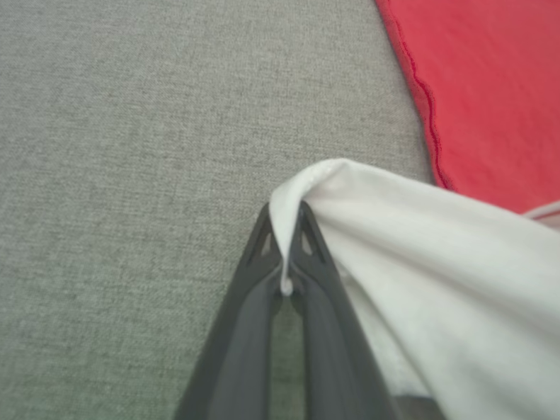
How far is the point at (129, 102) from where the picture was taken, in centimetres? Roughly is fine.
About 14 cm
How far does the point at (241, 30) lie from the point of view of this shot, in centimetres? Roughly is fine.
About 17 cm
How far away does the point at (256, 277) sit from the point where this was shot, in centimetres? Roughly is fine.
About 8 cm
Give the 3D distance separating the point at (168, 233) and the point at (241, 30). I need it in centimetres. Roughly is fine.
About 12 cm
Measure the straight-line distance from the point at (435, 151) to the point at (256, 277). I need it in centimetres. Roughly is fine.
About 10 cm
